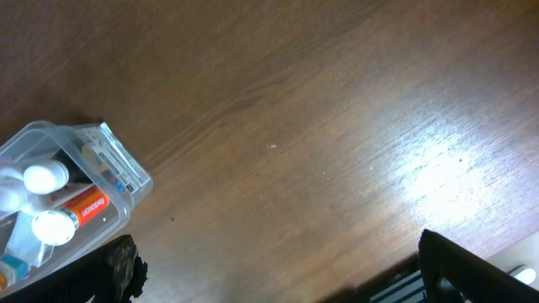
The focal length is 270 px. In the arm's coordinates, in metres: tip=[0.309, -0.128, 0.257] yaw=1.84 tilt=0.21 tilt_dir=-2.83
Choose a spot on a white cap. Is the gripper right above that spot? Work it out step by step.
White cap: at (45, 176)
Spot straight below the gripper: (270, 133)
Offset right in the image ≈ -0.208 m
Offset up in the image ≈ -0.024 m
Image right, in the arm's axes = (cos(yaw), sin(yaw)) = (cos(1.84), sin(1.84)) = (-0.266, 0.964)
Image up, in the arm's axes = (-sin(yaw), cos(yaw)) = (-0.964, -0.266)
Move = offset right × image right + offset up × image up = -0.208 × (-0.266, 0.964) + (-0.024) × (-0.964, -0.266) = (0.078, -0.194) m
Target = tip + move = (0.309, -0.128) + (0.078, -0.194) = (0.387, -0.322) m
Distance to move = √(0.078² + (-0.194)²) = 0.209 m
Lined up (within 0.02 m)? 0.209 ≥ 0.02, so no
